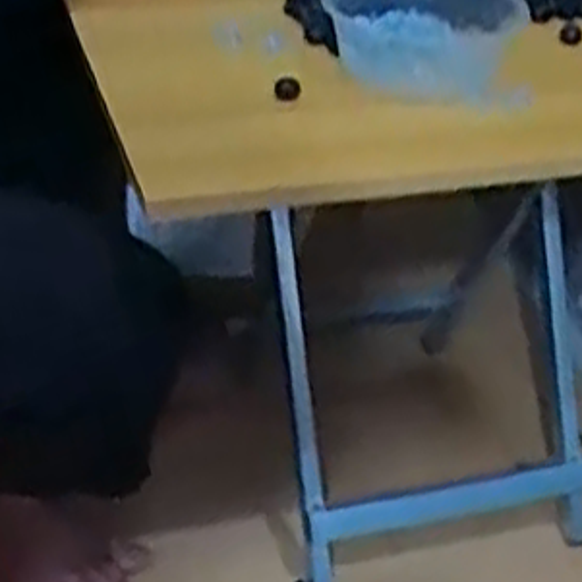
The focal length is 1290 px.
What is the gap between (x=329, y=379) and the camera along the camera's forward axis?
1390mm

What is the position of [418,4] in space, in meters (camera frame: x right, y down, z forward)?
(0.099, -0.222, 1.000)

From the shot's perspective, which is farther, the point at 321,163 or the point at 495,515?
the point at 495,515

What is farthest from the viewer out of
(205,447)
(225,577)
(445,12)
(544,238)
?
(205,447)

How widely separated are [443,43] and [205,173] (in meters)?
0.312

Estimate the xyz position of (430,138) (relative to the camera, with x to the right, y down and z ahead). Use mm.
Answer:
(89, -97, 816)

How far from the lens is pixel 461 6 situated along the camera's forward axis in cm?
101.4

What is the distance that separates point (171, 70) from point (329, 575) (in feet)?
1.532

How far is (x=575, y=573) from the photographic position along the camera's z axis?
1227mm

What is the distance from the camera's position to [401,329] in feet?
4.974

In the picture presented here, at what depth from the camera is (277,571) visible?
1151 millimetres

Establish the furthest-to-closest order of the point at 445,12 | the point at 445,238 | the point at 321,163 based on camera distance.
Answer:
the point at 445,238
the point at 445,12
the point at 321,163

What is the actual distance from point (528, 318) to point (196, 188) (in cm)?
72.3

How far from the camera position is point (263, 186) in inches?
30.72

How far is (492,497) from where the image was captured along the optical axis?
121.2 cm

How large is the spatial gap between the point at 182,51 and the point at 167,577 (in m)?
0.462

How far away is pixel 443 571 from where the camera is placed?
3.873ft

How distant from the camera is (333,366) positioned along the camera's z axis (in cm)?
139.6

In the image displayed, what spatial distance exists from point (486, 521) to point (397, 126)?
52.9 centimetres

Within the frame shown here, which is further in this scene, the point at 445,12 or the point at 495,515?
the point at 495,515

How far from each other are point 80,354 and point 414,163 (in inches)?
18.65

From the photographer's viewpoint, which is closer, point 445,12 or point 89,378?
point 445,12

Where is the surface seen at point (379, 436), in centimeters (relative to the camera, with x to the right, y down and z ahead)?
(9.6, 15.7, 138.7)
